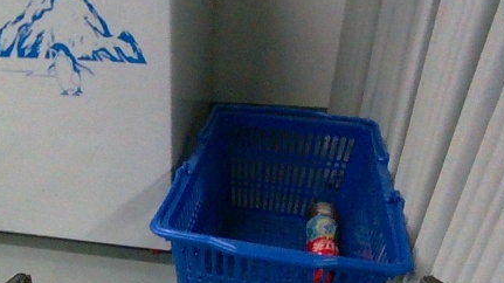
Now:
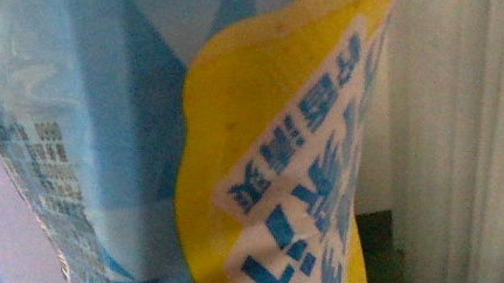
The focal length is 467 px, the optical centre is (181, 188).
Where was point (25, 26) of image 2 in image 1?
out of view
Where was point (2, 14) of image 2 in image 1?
out of view
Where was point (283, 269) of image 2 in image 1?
out of view
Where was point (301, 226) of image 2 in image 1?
out of view
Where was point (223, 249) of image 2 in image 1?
out of view
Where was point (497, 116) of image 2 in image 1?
out of view
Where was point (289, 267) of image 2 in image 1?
out of view
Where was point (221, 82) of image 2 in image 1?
out of view
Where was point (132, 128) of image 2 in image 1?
out of view
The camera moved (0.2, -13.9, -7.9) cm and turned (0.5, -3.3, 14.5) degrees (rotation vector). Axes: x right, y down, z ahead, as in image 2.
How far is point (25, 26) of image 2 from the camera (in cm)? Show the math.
Match in image 1: out of view, so can't triangulate
Depth by eye ≈ 5.0 cm
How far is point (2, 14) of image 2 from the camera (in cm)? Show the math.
Match in image 1: out of view, so can't triangulate
Depth by eye ≈ 5.1 cm
